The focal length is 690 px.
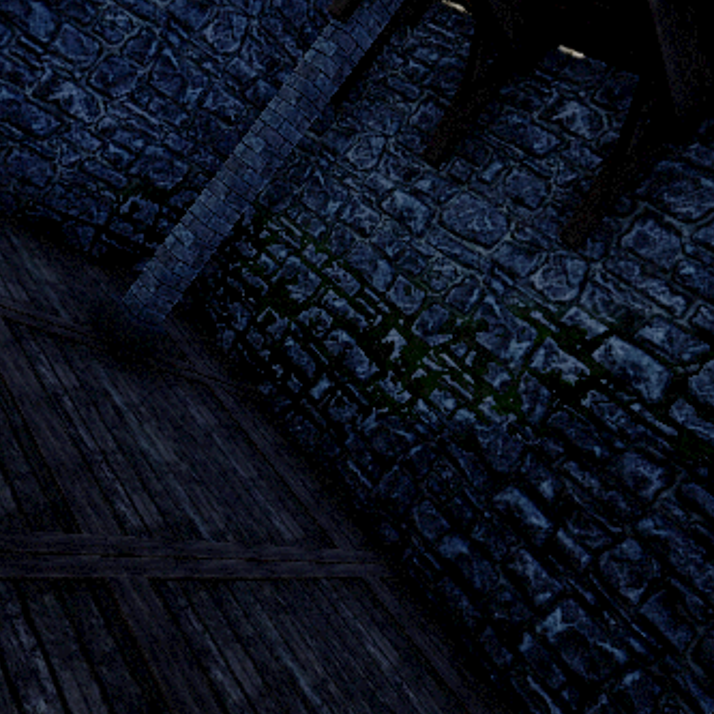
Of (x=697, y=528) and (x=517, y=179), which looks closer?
(x=697, y=528)

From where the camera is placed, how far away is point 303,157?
1017 centimetres

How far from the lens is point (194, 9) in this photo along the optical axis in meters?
8.38

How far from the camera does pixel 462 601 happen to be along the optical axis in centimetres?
702

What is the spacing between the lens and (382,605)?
6402mm

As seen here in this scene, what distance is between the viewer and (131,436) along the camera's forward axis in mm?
5862

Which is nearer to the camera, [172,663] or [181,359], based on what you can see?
[172,663]

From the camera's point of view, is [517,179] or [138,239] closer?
[517,179]

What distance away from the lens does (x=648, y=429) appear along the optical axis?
6.83 meters

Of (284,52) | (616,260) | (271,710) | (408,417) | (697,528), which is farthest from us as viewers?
(284,52)

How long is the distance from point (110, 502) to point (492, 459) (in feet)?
13.6

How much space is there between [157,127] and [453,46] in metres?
4.24

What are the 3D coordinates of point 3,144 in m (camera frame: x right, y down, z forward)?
(-4.23, -2.56, 7.96)

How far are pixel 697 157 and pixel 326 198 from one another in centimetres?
479

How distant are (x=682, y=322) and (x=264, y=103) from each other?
6472mm

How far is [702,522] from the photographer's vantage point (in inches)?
247

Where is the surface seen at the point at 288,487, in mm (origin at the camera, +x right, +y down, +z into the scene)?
(-715, 1320, 7242)

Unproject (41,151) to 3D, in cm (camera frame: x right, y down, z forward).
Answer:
(-392, -258, 829)

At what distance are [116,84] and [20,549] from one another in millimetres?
6510

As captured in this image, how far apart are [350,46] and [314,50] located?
15.2 inches

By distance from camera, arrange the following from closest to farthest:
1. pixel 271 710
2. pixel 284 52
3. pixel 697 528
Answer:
pixel 271 710
pixel 697 528
pixel 284 52

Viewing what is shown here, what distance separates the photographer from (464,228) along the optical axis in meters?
8.45

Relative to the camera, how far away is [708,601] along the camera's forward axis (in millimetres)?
5957
